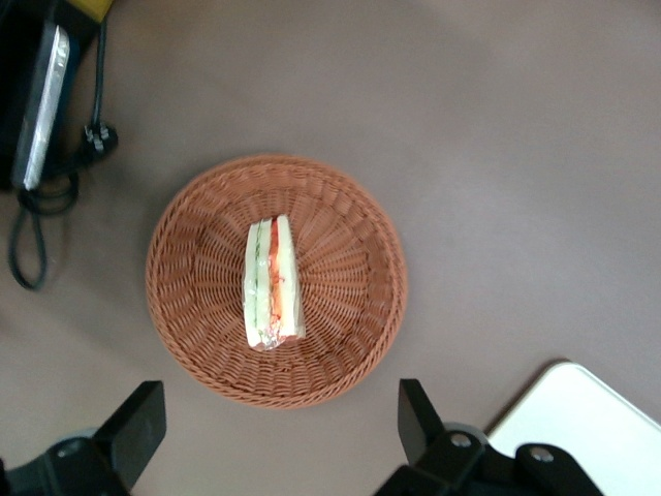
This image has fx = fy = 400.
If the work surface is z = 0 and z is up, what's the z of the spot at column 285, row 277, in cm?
8.7 cm
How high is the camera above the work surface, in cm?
49.5 cm
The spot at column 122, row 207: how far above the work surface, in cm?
0.0 cm
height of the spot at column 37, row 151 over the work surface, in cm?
12.3 cm
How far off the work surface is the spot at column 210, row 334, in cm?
1.5 cm
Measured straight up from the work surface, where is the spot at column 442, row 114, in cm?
0.0 cm
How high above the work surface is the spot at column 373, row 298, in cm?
2.3 cm
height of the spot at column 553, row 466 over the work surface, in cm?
40.2 cm
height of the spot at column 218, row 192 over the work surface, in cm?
3.8 cm
